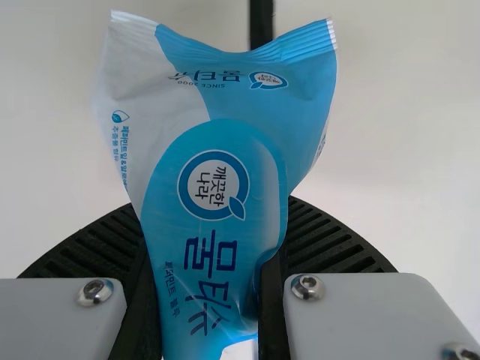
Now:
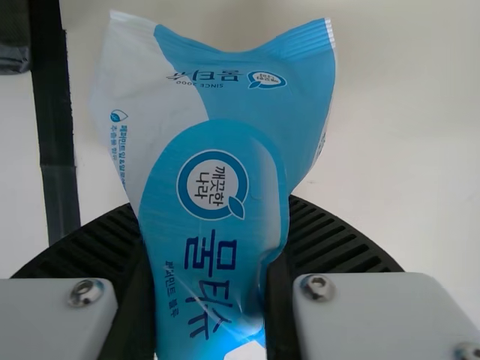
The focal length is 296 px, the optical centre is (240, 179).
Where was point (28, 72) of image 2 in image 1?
out of view
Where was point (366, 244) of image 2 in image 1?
on the gripper
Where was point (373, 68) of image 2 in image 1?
out of view
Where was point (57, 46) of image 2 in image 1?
out of view
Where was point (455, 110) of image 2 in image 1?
out of view
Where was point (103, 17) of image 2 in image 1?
out of view
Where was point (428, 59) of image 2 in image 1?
out of view
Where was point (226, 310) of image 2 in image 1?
moved
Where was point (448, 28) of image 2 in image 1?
out of view
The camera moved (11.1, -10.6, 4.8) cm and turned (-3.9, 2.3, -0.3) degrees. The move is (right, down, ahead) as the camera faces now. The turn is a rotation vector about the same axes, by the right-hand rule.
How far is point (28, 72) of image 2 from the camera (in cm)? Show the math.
In image 1: out of view, so can't triangulate
Depth by eye: about 15.2 cm
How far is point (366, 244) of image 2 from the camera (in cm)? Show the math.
In image 1: it moves with the camera, so can't triangulate
Depth by eye: about 8.3 cm
